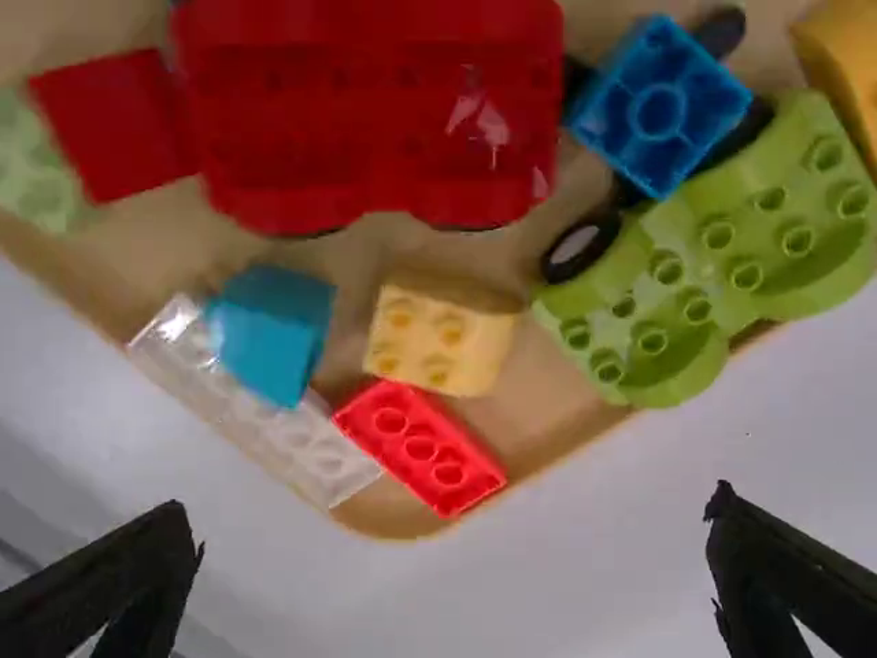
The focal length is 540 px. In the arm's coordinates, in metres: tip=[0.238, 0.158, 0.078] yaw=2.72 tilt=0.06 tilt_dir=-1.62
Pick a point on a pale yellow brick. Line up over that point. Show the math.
Pale yellow brick: at (437, 340)
Spot straight below the gripper: (457, 337)
Error right in the picture ≈ -0.006 m
Error up in the picture ≈ -0.001 m
Picture right, in the arm's axes = (cos(yaw), sin(yaw)) = (cos(2.72), sin(2.72)) = (-0.912, 0.409)
Picture up, in the arm's axes = (-sin(yaw), cos(yaw)) = (-0.409, -0.912)
Move = error right × picture right + error up × picture up = -0.006 × (-0.912, 0.409) + (-0.001) × (-0.409, -0.912) = (0.006, -0.002) m
Goal = tip + move = (0.238, 0.158) + (0.006, -0.002) = (0.244, 0.156) m
Distance to move = √(0.006² + (-0.002)²) = 0.006 m
Lined up already (within 0.02 m)? 0.006 < 0.02, so yes
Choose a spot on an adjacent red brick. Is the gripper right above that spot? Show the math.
Adjacent red brick: at (418, 447)
Spot straight below the gripper: (457, 337)
Error right in the picture ≈ -0.015 m
Error up in the picture ≈ -0.050 m
Picture right, in the arm's axes = (cos(yaw), sin(yaw)) = (cos(2.72), sin(2.72)) = (-0.912, 0.409)
Picture up, in the arm's axes = (-sin(yaw), cos(yaw)) = (-0.409, -0.912)
Move = error right × picture right + error up × picture up = -0.015 × (-0.912, 0.409) + (-0.050) × (-0.409, -0.912) = (0.034, 0.039) m
Goal = tip + move = (0.238, 0.158) + (0.034, 0.039) = (0.272, 0.197) m
Distance to move = √(0.034² + 0.039²) = 0.052 m
Lined up (within 0.02 m)? 0.052 ≥ 0.02, so no
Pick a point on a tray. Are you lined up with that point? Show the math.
Tray: at (541, 410)
Spot straight below the gripper: (457, 337)
Error right in the picture ≈ 0.033 m
Error up in the picture ≈ -0.041 m
Picture right, in the arm's axes = (cos(yaw), sin(yaw)) = (cos(2.72), sin(2.72)) = (-0.912, 0.409)
Picture up, in the arm's axes = (-sin(yaw), cos(yaw)) = (-0.409, -0.912)
Move = error right × picture right + error up × picture up = 0.033 × (-0.912, 0.409) + (-0.041) × (-0.409, -0.912) = (-0.013, 0.051) m
Goal = tip + move = (0.238, 0.158) + (-0.013, 0.051) = (0.225, 0.209) m
Distance to move = √((-0.013)² + 0.051²) = 0.053 m
Lined up (within 0.02 m)? 0.053 ≥ 0.02, so no
